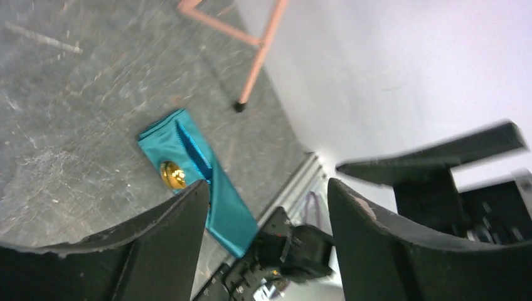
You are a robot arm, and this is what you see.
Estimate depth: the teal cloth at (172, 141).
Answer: around 40.2 cm
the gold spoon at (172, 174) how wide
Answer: around 3.3 cm
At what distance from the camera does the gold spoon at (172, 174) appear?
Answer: around 38.9 cm
